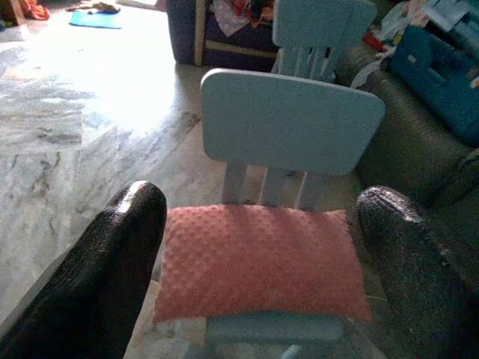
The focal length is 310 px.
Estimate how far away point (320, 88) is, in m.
0.572
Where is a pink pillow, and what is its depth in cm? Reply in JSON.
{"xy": [235, 259], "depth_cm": 58.4}
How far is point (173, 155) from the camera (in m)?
1.313
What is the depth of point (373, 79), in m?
1.264
